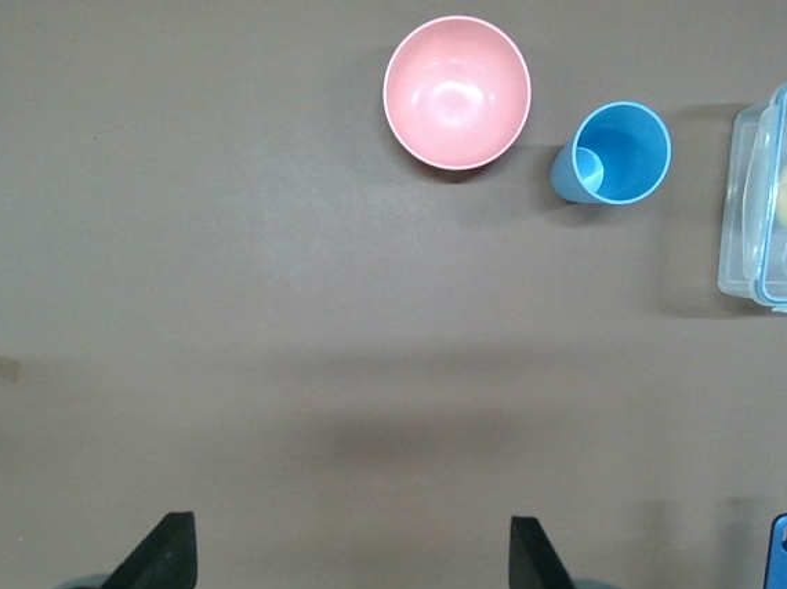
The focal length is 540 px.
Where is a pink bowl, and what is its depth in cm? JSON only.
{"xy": [459, 82], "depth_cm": 51.9}
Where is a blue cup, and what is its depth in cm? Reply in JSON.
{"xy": [615, 162], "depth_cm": 52.0}
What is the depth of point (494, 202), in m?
0.549
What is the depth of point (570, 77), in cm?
53.4
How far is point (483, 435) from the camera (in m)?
0.579
